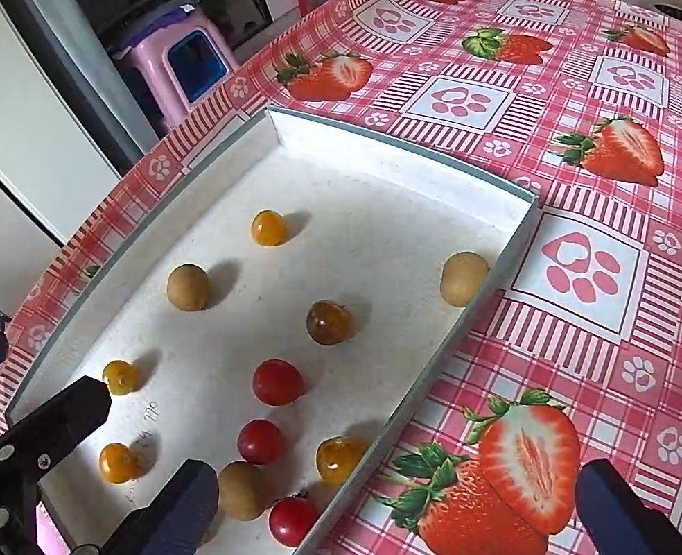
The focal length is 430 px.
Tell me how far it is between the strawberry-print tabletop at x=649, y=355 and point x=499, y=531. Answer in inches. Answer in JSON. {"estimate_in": 4.6}
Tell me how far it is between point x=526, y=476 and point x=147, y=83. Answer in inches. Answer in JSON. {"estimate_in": 56.3}
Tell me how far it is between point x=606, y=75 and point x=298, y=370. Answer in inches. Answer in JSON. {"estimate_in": 14.3}
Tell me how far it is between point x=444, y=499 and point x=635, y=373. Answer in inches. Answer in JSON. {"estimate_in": 4.5}
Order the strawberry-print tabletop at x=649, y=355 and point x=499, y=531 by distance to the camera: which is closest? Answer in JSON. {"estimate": "point x=499, y=531"}
